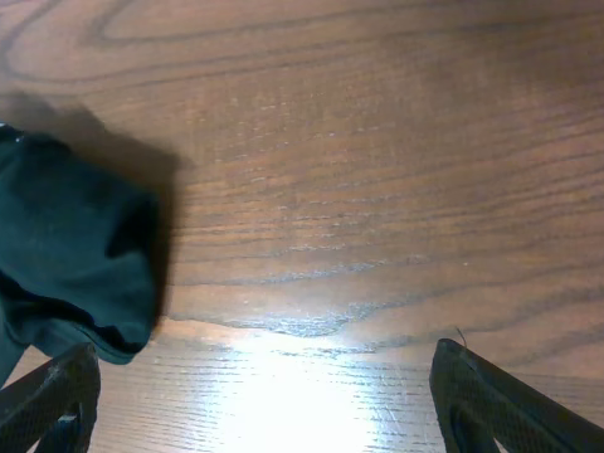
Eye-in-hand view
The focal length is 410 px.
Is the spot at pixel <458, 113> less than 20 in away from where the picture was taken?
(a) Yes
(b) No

(a) Yes

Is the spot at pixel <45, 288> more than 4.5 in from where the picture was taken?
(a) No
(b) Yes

(b) Yes

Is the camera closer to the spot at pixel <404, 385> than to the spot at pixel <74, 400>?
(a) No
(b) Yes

(a) No

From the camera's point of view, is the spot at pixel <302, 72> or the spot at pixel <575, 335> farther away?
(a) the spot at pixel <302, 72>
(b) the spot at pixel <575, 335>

(a) the spot at pixel <302, 72>

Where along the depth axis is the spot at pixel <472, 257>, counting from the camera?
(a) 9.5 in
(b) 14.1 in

(a) 9.5 in

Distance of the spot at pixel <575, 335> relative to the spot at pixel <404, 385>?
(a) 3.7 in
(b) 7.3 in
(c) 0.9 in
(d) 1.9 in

(a) 3.7 in

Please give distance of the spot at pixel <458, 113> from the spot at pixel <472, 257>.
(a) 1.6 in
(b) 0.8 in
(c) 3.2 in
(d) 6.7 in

(c) 3.2 in

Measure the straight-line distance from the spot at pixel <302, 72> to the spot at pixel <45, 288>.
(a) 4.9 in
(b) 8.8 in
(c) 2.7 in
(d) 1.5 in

(b) 8.8 in

